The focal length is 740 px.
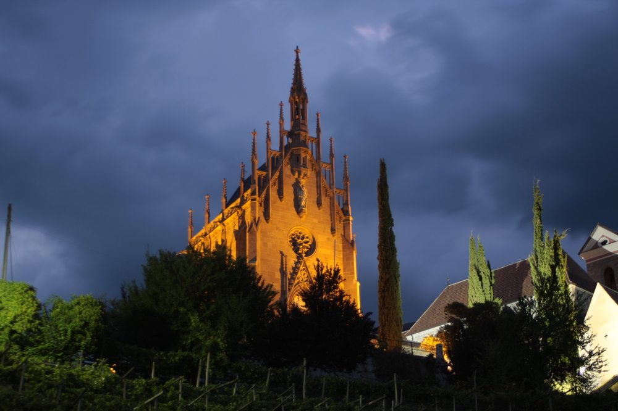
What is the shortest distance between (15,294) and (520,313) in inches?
861

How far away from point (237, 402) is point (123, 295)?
17.1 m

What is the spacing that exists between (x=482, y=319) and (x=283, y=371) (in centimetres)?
1314

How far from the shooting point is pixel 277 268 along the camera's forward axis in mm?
46156

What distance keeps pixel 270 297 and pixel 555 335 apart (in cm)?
1339

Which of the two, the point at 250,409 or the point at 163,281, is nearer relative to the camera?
the point at 250,409

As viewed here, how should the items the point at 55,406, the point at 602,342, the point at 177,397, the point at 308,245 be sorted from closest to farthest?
the point at 55,406 → the point at 177,397 → the point at 602,342 → the point at 308,245

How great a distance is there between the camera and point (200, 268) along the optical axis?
33.2 meters

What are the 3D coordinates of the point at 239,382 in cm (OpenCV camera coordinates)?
(-259, 663, 2761)

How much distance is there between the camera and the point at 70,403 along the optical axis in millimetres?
20031

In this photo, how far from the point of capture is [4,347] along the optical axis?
22.9 meters

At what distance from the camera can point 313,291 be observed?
33.8 m

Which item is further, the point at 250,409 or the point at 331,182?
the point at 331,182

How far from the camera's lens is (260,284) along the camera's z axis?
42812mm

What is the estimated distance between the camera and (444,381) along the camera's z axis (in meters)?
37.5

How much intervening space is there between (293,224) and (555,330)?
65.7ft

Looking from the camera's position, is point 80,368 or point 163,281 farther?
point 163,281

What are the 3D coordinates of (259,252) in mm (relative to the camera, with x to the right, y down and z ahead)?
(-3075, 2884, 45750)

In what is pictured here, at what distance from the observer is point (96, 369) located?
78.9 feet

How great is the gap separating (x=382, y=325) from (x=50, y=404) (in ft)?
80.9

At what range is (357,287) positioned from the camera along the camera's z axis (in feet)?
160

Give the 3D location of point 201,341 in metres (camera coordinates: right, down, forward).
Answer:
(-4.21, 5.32, 28.91)

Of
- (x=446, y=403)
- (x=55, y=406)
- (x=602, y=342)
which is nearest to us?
(x=55, y=406)
